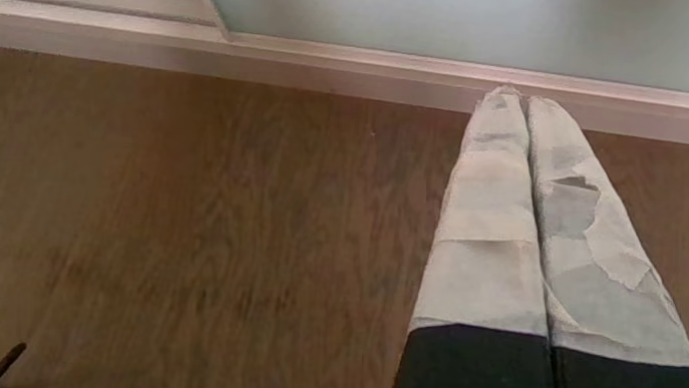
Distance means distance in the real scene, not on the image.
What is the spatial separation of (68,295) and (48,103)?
26.5 cm

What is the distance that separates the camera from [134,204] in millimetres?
836

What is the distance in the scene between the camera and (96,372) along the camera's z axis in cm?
76.5

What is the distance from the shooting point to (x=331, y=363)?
73.1cm

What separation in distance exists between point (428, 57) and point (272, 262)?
30.4 centimetres

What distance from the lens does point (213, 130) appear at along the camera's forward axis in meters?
0.859

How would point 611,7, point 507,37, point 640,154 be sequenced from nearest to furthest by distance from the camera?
1. point 611,7
2. point 507,37
3. point 640,154

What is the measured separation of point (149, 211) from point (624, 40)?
58.7 centimetres

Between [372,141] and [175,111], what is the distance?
10.32 inches

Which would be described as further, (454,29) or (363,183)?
(363,183)

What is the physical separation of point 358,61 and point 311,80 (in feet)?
0.271

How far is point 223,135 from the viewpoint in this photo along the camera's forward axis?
2.800 feet

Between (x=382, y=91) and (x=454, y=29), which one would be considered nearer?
(x=454, y=29)

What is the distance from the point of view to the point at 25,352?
785 millimetres

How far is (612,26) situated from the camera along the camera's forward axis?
60.8cm

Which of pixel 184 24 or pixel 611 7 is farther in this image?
pixel 184 24

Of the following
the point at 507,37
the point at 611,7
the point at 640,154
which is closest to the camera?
the point at 611,7

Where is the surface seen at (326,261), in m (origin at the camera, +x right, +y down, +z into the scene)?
(-0.020, 0.077, 0.774)

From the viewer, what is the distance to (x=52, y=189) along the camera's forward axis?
85.8 cm

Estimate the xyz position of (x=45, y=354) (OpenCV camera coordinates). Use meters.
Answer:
(-0.322, 0.173, 0.781)

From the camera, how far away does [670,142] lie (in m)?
0.763

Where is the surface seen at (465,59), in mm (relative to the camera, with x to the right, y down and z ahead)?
(142, -160, 741)

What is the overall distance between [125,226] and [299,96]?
0.260 metres
